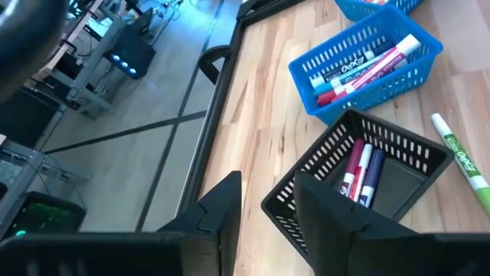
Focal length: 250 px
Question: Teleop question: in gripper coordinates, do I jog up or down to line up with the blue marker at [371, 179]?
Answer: down

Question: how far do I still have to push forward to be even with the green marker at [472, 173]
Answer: 10.5 cm

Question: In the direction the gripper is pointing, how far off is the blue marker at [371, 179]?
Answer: 14.2 cm

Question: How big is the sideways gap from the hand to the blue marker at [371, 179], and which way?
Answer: right 12.5 cm

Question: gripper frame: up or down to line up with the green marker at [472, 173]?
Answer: down

